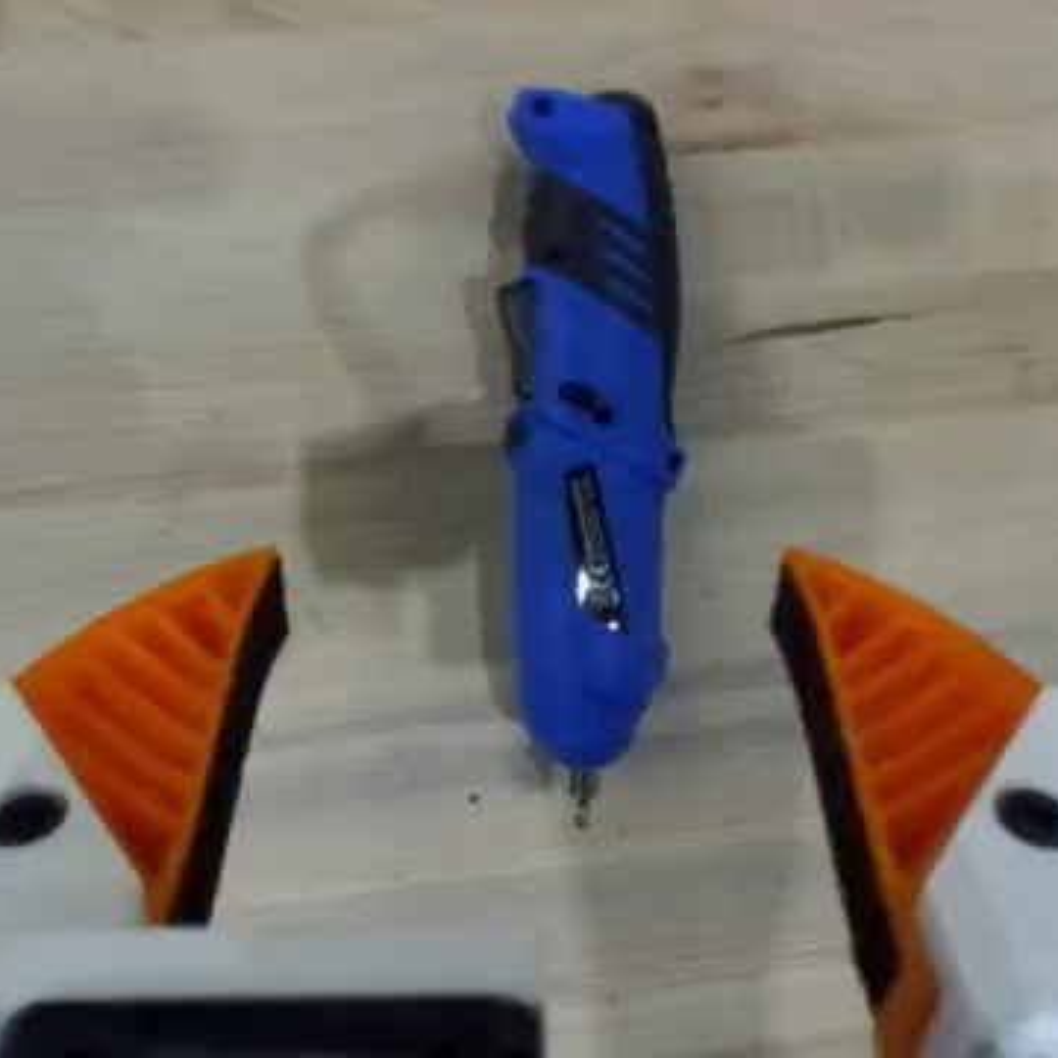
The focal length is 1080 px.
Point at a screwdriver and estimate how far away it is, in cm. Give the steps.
Position in the image: (595, 442)
Edges: (582, 96), (601, 769)
Size in pixels = √((601 - 582)² + (769 - 96)²) = 673 px
True size ≈ 20.3 cm
Depth = focal length × true size / size in pixels = 1080 × 20.3 / 673 = 32.6 cm
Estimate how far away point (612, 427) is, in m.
0.316
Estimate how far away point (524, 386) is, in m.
0.323
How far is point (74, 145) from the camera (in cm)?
32.7
